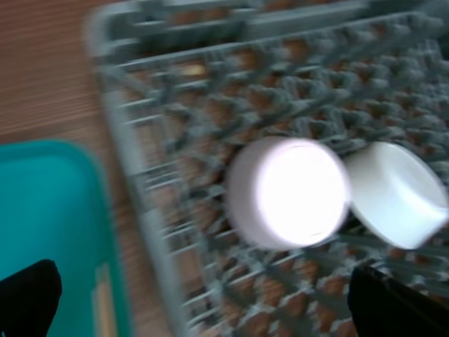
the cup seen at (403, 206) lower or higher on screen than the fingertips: Higher.
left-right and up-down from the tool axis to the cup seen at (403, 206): 0.187m right, then 0.085m down.
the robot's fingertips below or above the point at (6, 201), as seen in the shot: Below.
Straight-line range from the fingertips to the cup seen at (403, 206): 0.267m.
